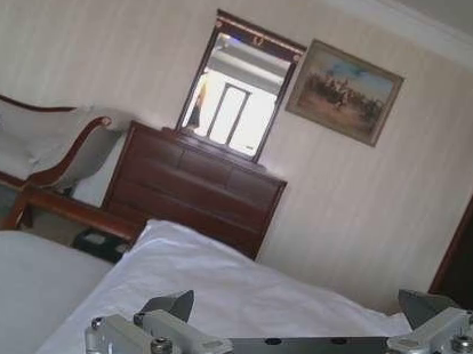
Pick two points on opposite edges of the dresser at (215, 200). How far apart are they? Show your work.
Actual size ≈ 114.9 cm
Edge pixels: (117, 161), (270, 222)
Apparent size = √((270 - 117)² + (222 - 161)²) = 165 px
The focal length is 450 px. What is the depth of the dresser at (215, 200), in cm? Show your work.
Distance = focal length · actual size / apparent size = 450 · 114.9 / 165 = 313.4 cm
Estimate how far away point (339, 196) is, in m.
3.727
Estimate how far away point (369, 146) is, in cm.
369.2
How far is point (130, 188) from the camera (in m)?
3.139
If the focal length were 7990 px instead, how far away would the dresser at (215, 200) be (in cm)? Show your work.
Distance = focal length · actual size / apparent size = 7990 · 114.9 / 165 = 5563.9 cm
